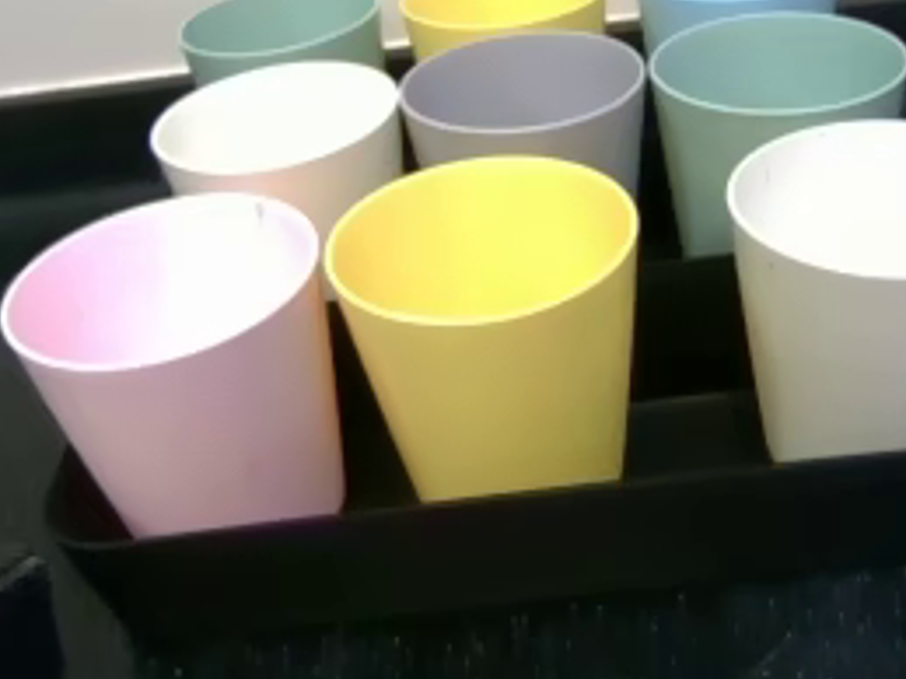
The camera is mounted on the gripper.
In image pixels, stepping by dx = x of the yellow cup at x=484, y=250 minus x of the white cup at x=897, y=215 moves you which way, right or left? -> left
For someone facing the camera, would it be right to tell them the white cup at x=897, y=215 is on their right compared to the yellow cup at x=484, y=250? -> no
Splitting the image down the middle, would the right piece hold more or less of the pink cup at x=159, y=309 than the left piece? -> less
